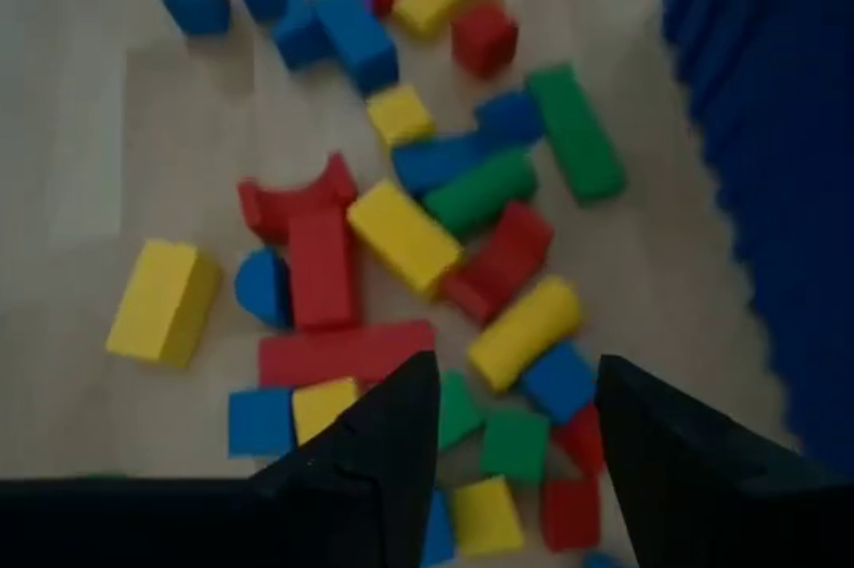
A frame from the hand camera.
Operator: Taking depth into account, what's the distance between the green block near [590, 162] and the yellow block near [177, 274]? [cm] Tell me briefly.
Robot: distance from the green block near [590, 162] to the yellow block near [177, 274] is roughly 23.2 cm
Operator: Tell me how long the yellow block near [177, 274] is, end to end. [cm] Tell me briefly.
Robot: The length of the yellow block near [177, 274] is about 6.1 cm.
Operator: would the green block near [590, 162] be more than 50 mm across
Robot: no
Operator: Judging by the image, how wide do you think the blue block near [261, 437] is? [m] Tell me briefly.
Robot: The blue block near [261, 437] is roughly 0.030 m across.
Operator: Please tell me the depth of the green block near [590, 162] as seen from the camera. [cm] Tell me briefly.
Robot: Along the camera's viewing axis, the green block near [590, 162] is 29.9 cm out.
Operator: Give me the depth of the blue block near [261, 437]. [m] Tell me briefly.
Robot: The blue block near [261, 437] is at a depth of 0.241 m.
